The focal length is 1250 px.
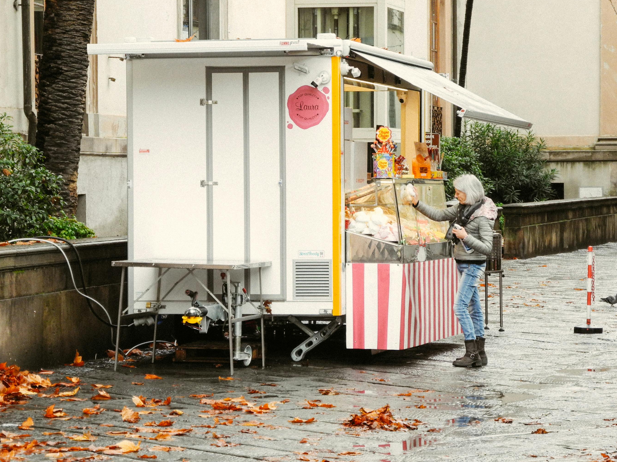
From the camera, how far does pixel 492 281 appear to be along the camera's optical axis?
18.7m

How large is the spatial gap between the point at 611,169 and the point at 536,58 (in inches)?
148

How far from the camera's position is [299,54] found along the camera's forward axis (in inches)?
410

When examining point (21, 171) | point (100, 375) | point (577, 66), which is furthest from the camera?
point (577, 66)

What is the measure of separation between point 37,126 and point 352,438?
6721mm

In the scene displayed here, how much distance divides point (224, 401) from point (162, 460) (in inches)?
73.6

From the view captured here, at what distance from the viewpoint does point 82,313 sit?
10870 mm

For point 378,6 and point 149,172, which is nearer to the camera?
point 149,172

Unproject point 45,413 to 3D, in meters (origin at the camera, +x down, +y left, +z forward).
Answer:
(1.18, 1.70, 8.13)

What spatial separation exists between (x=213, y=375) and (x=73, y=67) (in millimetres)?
4230

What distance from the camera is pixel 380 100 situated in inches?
514

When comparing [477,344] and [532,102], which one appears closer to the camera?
[477,344]

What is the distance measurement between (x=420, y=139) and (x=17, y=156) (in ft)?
13.2

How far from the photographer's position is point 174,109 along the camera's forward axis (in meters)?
10.7

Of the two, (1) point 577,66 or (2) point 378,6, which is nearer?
(2) point 378,6

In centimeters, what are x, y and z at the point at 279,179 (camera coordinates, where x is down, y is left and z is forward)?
(-43, 24, 1051)

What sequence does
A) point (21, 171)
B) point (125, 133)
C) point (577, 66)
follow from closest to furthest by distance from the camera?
point (21, 171) < point (125, 133) < point (577, 66)

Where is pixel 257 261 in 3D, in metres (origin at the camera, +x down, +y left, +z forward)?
(0.25, 0.43, 10.54)

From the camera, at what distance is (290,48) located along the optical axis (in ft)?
33.3

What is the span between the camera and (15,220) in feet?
38.1

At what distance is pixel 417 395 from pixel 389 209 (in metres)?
2.18

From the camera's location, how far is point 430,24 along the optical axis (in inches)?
1222

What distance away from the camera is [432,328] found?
11.4m
